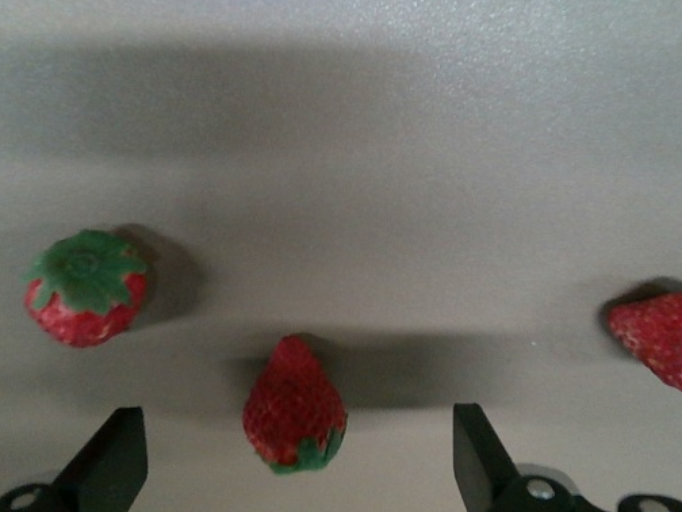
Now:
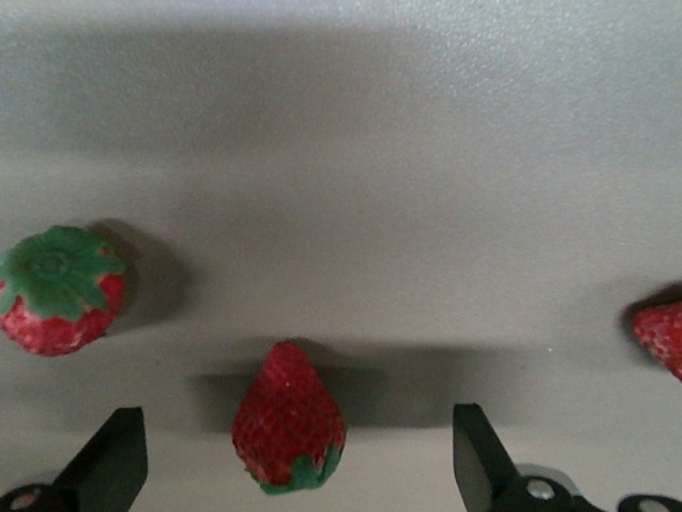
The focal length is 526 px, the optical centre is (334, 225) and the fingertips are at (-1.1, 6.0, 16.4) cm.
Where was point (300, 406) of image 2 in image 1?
[305, 394]
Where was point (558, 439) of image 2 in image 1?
[544, 427]
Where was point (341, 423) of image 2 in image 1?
[342, 410]
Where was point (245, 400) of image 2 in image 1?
[255, 388]
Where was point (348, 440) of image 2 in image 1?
[349, 425]
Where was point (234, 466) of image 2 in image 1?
[246, 447]
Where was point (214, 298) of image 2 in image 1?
[227, 295]
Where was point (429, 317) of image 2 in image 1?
[423, 313]
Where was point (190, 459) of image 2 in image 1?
[205, 440]
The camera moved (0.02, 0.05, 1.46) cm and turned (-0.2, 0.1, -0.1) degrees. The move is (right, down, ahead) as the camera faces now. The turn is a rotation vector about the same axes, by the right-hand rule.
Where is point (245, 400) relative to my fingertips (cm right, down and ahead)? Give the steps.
Match in image 1: (255, 388)
Lens distortion: small
With the camera's turn undone = (255, 388) rotated by (0.2, -0.1, 0.1) degrees = (254, 386)
Disparity in y = 386 - 400 = -14 px
Pixels from centre = 386 - 225 = 161 px
Depth = (focal length * move down - pixels from centre * move ahead) / disparity = (526 * 0.05 - 161 * 1.46) / (-14) = (26.3 - 235.06) / (-14) = -208.76 / (-14) = 14.9 cm
Right of the camera = (x - centre x) * depth / focal length = (245 - 334) * 14.9 / 526 = -2.5 cm
Down from the camera = (y - centre y) * depth / focal length = (400 - 225) * 14.9 / 526 = 5.0 cm
From the fingertips = (right, down, depth) - fingertips = (-2.5, 5.0, 14.9) - (-1.1, 6.0, 16.4) = (-1.4, -1.0, -1.5) cm
If I closed now, would that point be between the fingertips? maybe
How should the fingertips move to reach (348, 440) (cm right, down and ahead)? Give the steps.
Match in image 1: (349, 425)
Lens distortion: small, but the point shifts too little to triangulate reliably
Depth: about 16.3 cm
Right of the camera = (x - centre x) * depth / focal length = (348 - 334) * 16.3 / 526 = 0.4 cm
Down from the camera = (y - centre y) * depth / focal length = (440 - 225) * 16.3 / 526 = 6.7 cm
From the fingertips = (right, down, depth) - fingertips = (0.4, 6.7, 16.3) - (-1.1, 6.0, 16.4) = (1.5, 0.7, -0.1) cm
If I closed now, would that point be between the fingertips? yes
